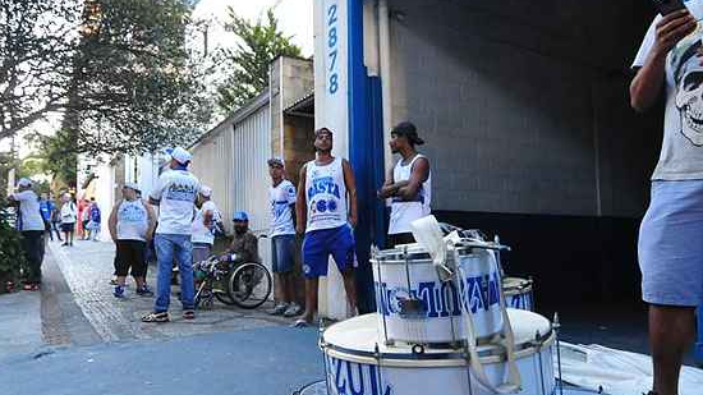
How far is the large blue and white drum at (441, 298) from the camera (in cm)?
128.4
